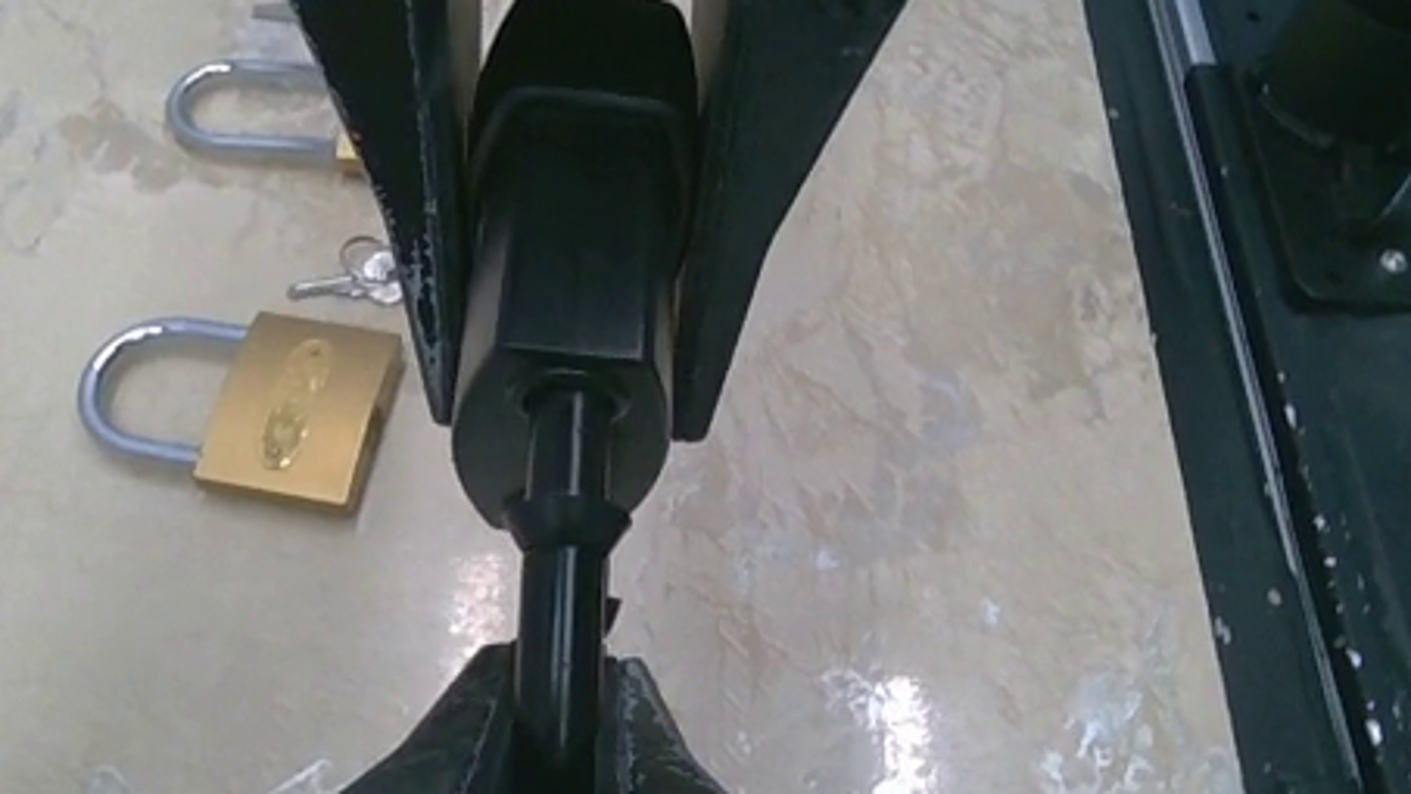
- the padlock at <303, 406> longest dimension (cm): 10
